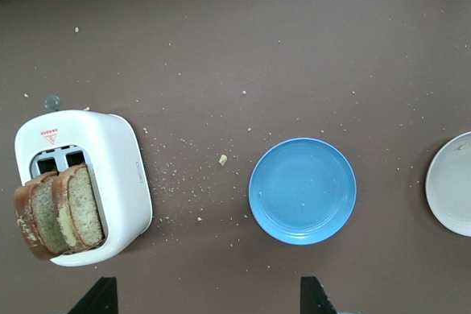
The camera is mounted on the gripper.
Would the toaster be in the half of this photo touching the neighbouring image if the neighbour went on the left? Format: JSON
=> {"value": "yes"}
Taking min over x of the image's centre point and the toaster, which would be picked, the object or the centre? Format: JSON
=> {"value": "the object"}
